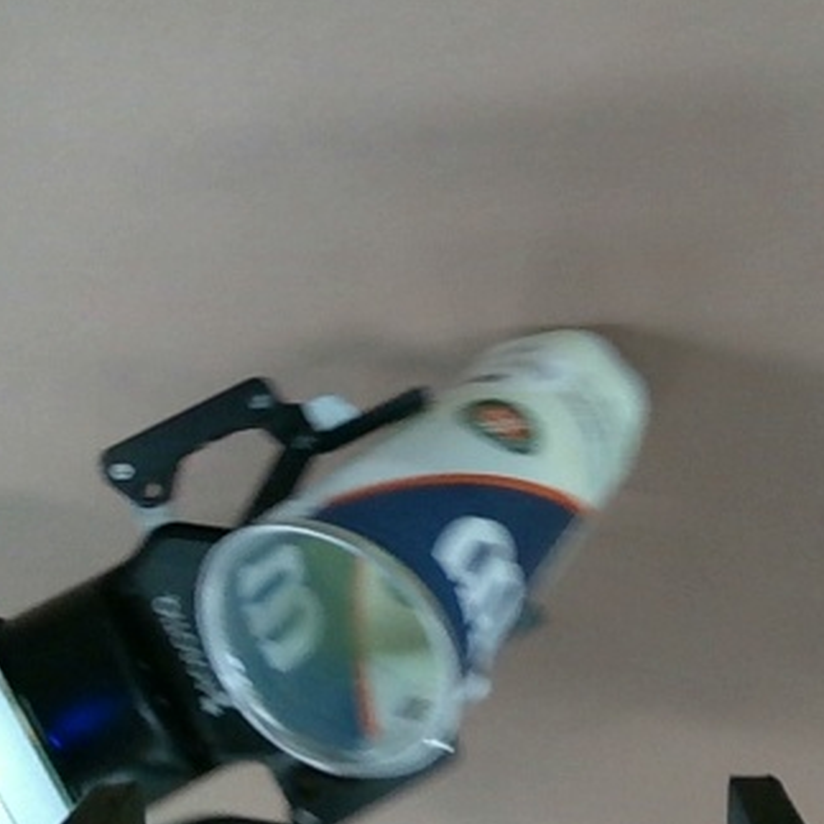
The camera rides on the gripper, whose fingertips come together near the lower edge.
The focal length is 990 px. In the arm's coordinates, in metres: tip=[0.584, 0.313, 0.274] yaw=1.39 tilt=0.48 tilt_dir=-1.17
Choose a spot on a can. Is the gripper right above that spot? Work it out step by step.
Can: at (358, 610)
Spot straight below the gripper: (742, 353)
Gap right in the picture ≈ -0.068 m
Gap up in the picture ≈ -0.029 m
Picture right, in the arm's axes = (cos(yaw), sin(yaw)) = (cos(1.39), sin(1.39)) = (0.180, 0.984)
Picture up, in the arm's axes = (-sin(yaw), cos(yaw)) = (-0.984, 0.180)
Move = gap right × picture right + gap up × picture up = -0.068 × (0.180, 0.984) + (-0.029) × (-0.984, 0.180) = (0.016, -0.072) m
Target = tip + move = (0.584, 0.313) + (0.016, -0.072) = (0.600, 0.241) m
Length of the move = √(0.016² + (-0.072)²) = 0.074 m
Lined up (within 0.02 m)? 0.074 ≥ 0.02, so no
